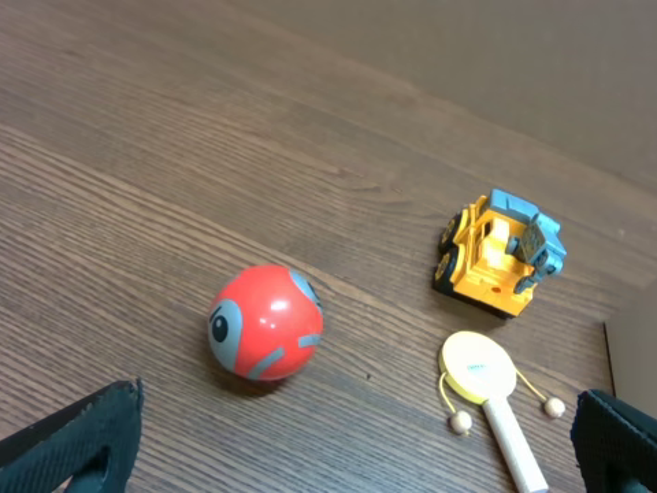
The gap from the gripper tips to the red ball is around 0.120 meters.
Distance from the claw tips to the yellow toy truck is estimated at 0.223 meters.
